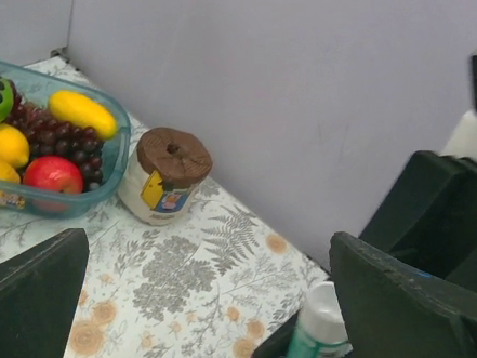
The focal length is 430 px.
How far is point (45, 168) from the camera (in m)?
0.579
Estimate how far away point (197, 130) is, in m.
0.814
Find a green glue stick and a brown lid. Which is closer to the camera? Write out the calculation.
Green glue stick: at (319, 344), depth: about 15.5 cm
Brown lid: at (170, 151), depth: about 64.5 cm
Depths: 15.5 < 64.5
Closer to the camera: green glue stick
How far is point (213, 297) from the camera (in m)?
0.631
